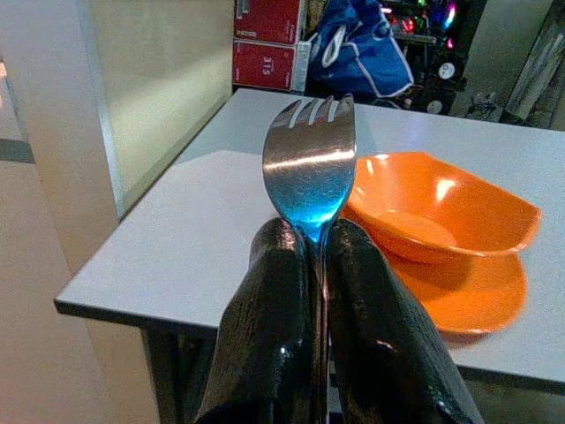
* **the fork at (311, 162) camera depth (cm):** 10.6
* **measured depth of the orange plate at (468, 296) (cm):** 28.3
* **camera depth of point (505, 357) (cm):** 25.0
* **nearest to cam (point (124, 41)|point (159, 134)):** point (124, 41)
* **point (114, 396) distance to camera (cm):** 66.8
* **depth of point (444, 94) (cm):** 106.6
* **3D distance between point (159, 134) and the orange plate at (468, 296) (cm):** 41.6
